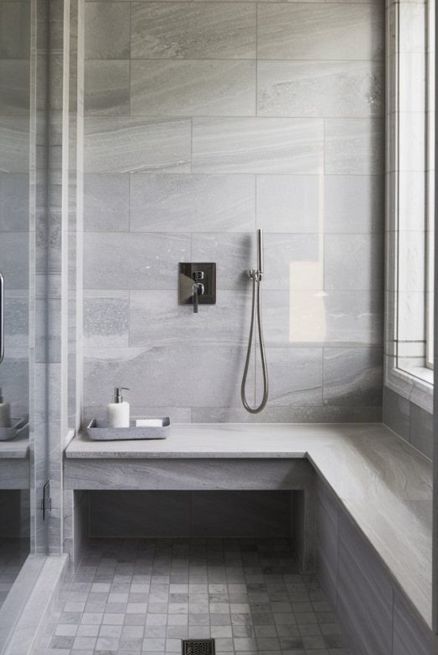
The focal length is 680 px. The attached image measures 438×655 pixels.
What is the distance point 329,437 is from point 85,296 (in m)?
1.28

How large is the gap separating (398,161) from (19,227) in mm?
1734

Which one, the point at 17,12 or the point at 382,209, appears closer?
the point at 17,12

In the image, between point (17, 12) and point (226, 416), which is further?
point (226, 416)

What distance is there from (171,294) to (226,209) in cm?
47

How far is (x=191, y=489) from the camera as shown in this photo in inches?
110

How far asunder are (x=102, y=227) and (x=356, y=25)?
4.94 feet

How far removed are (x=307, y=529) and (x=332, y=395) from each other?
2.17 feet

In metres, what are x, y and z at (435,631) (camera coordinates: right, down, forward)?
(0.46, 0.64, 1.49)

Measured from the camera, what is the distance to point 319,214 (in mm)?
3161

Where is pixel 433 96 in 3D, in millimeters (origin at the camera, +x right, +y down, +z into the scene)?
(937, -1010, 2955)

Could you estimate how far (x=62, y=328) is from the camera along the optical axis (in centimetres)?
270

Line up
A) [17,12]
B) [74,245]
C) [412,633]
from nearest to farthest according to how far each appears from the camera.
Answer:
1. [412,633]
2. [17,12]
3. [74,245]

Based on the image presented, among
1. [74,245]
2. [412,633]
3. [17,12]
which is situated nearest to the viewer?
[412,633]

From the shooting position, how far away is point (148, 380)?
10.4 feet

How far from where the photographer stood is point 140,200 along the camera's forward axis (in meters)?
3.11

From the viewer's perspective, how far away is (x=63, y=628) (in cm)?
238

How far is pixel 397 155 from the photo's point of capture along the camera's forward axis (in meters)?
3.03

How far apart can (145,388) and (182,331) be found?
320 mm

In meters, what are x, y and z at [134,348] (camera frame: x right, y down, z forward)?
(-0.40, 0.09, 3.16)

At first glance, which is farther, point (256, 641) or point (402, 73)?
point (402, 73)

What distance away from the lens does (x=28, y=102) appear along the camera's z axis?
2.30 m

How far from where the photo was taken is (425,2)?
2.97 metres
